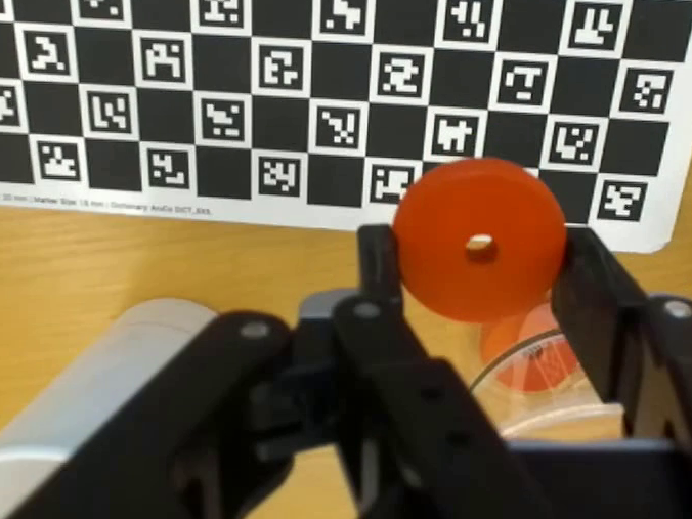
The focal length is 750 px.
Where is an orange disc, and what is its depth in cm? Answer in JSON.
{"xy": [477, 220], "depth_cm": 15.8}
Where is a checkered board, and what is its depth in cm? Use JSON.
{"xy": [186, 7], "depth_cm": 24.5}
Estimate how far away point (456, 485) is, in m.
0.08
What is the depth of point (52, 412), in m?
0.21
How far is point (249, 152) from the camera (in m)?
0.26
